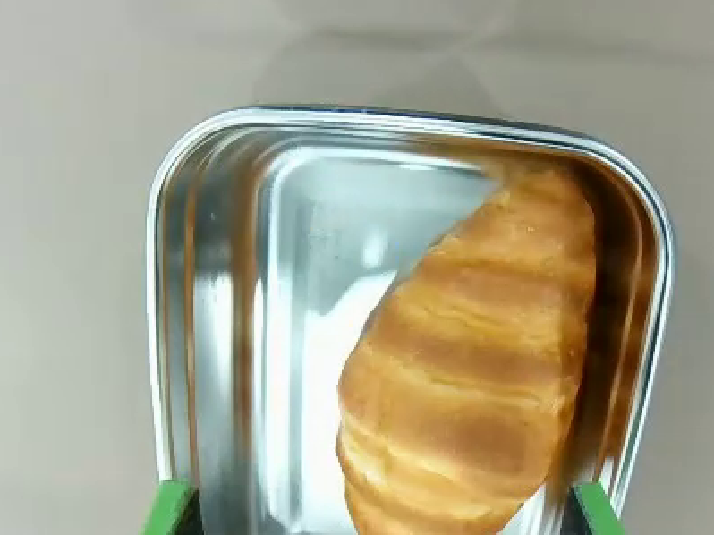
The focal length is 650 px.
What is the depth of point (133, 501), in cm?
25.6
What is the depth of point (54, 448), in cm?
25.5
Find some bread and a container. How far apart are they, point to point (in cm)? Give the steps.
Bread: at (460, 376), depth ≈ 16.5 cm
Container: at (290, 215), depth ≈ 19.7 cm
Offset in the image plane ≈ 6.7 cm
Depth offset = 19.7 − 16.5 = 3.2 cm
Straight-line distance = √(offset in the image plane² + depth offset²) = √(6.7² + 3.2²) = 7.4 cm
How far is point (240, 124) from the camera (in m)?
0.155
